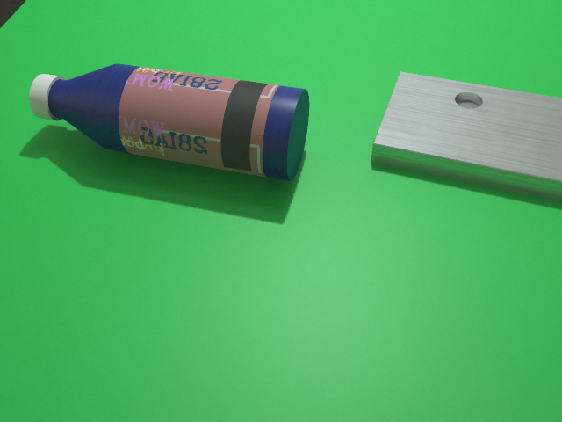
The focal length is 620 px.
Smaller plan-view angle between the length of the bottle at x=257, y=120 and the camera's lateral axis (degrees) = 15
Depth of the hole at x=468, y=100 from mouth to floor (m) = 0.007
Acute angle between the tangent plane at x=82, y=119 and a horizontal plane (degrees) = 76
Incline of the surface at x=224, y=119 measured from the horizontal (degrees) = 43
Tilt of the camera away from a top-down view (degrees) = 42
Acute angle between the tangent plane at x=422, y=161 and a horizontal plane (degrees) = 90
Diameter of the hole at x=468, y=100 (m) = 0.018
